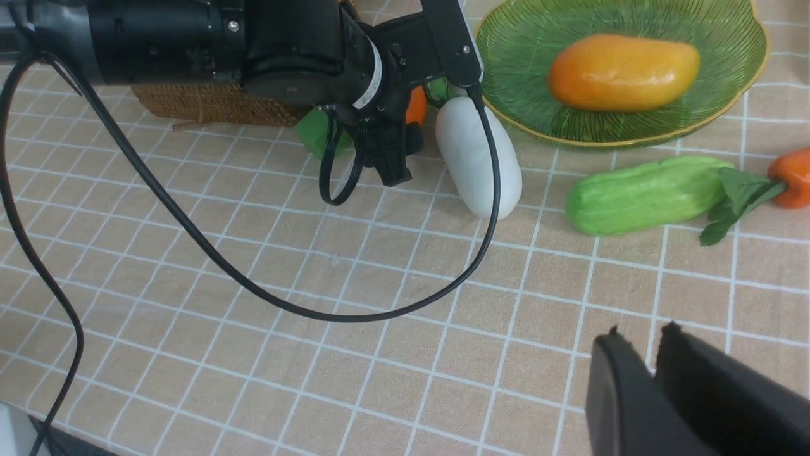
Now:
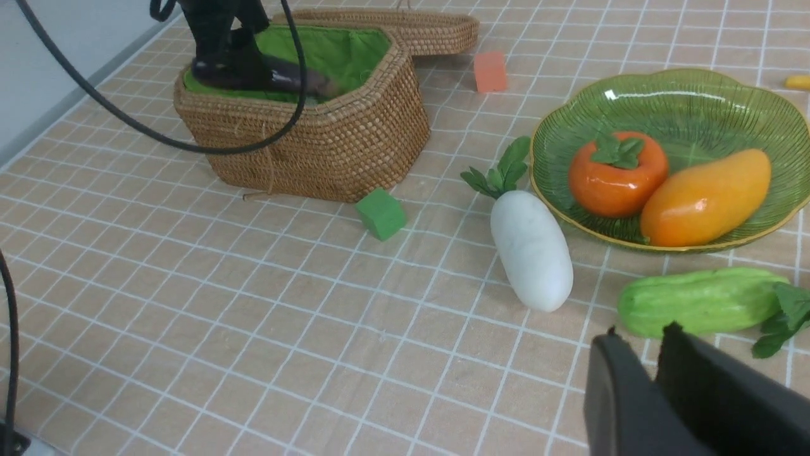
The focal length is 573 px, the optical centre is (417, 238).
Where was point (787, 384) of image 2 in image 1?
[733, 267]
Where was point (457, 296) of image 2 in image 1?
[408, 212]
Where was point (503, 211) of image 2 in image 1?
[447, 121]
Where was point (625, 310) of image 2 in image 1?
[573, 210]
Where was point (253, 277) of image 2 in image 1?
[195, 212]
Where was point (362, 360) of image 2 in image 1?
[315, 285]
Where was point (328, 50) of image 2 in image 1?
out of view
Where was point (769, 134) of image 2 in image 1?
[715, 18]
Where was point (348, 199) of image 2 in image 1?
[288, 122]
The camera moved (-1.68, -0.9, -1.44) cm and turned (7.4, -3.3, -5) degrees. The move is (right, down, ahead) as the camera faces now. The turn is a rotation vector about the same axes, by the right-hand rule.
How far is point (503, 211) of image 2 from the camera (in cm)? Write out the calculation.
In image 1: (447, 121)
Lens distortion: small
With the camera's turn undone = (447, 121) rotated by (-7.4, 3.3, 5) degrees = (486, 200)
Shift in x = 486 - 503 = -17 px
Pixels from centre = 486 - 417 = 69 px
Depth = (focal length · move right - pixels from centre · move ahead) / shift = (573 · (-1.68) - 69 · (-1.44)) / (-17) = (-962.64 - (-99.36)) / (-17) = -863.28 / (-17) = 50.8 cm
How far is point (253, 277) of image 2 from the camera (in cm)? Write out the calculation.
In image 1: (195, 212)
Lens distortion: small
With the camera's turn undone = (195, 212) rotated by (-7.4, 3.3, 5) degrees = (232, 268)
Shift in x = 232 - 253 = -21 px
Pixels from centre = 232 - 417 = -185 px
Depth = (focal length · move right - pixels from centre · move ahead) / shift = (573 · (-1.68) - (-185) · (-1.44)) / (-21) = (-962.64 - 266.4) / (-21) = -1229.04 / (-21) = 58.5 cm
